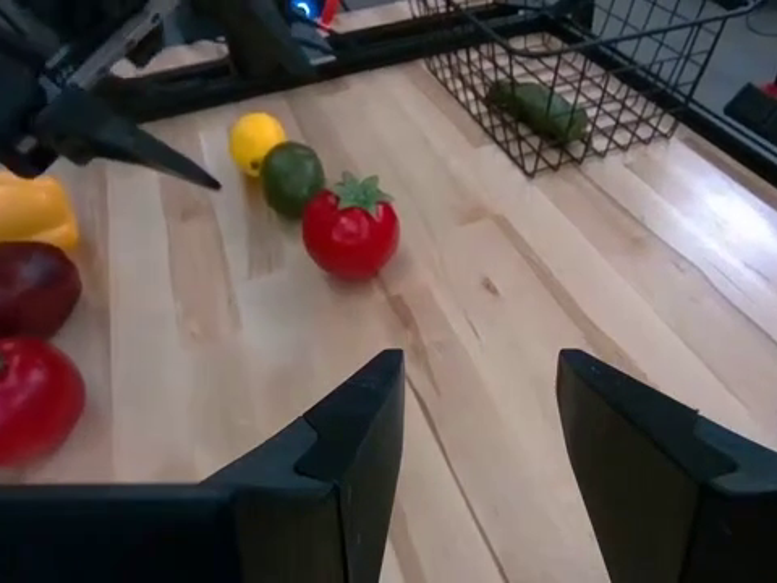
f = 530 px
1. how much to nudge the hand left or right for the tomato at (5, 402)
23.4 centimetres to the left.
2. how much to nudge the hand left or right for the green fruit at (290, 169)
13.2 centimetres to the left.
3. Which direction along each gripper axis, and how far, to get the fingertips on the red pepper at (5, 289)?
28.4 centimetres to the left, then 6.0 centimetres down, then 20.9 centimetres forward.
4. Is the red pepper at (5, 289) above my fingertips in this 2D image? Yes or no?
Yes.
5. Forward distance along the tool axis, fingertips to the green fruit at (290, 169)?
32.8 centimetres.
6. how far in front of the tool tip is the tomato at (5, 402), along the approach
13.3 centimetres.
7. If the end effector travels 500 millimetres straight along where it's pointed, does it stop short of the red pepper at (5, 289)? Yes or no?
No.
